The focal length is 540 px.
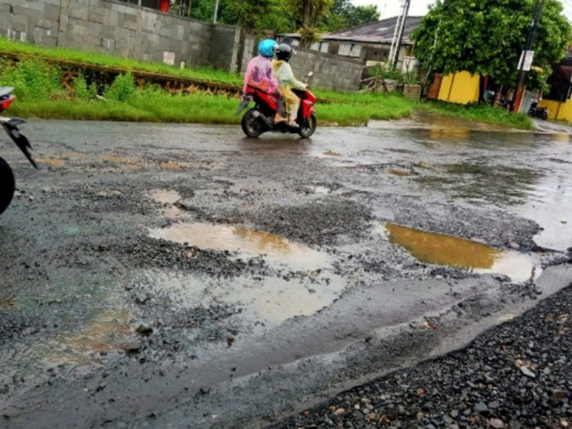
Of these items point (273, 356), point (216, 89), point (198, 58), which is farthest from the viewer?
point (198, 58)

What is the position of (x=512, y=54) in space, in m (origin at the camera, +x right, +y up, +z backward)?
(11.40, 8.06, -27.55)

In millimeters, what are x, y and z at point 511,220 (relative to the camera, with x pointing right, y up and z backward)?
(2474, -63, -6024)

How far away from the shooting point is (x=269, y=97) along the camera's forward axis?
385 inches

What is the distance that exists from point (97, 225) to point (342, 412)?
261cm

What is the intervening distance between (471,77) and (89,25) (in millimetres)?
22827

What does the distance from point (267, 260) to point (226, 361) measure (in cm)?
141

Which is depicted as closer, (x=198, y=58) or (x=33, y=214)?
(x=33, y=214)

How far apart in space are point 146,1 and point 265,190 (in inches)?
1100

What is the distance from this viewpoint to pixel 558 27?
2747 centimetres

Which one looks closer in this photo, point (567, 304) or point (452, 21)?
point (567, 304)

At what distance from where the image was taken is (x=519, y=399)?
97.8 inches

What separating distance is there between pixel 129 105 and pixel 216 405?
925cm

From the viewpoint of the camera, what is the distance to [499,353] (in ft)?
9.57

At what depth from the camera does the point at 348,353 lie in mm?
2802

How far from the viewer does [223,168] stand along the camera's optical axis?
6.74 meters

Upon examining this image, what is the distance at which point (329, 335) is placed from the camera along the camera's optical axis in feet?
9.76

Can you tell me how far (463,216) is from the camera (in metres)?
5.92

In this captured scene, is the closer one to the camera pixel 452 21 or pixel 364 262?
pixel 364 262

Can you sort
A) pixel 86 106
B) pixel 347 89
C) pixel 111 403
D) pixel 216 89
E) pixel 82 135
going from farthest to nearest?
1. pixel 347 89
2. pixel 216 89
3. pixel 86 106
4. pixel 82 135
5. pixel 111 403

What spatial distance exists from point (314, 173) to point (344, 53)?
32937 mm

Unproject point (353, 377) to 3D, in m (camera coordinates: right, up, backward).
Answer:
(0.31, -0.76, -2.56)

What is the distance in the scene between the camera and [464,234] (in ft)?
17.3
